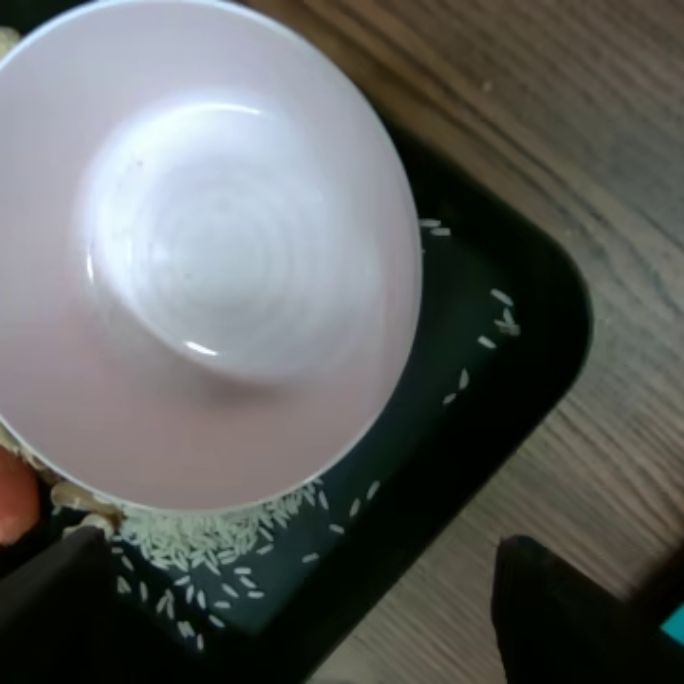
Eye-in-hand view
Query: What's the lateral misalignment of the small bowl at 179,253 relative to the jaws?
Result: Left 0.038 metres.
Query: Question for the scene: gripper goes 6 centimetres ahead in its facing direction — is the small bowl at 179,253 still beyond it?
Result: Yes.
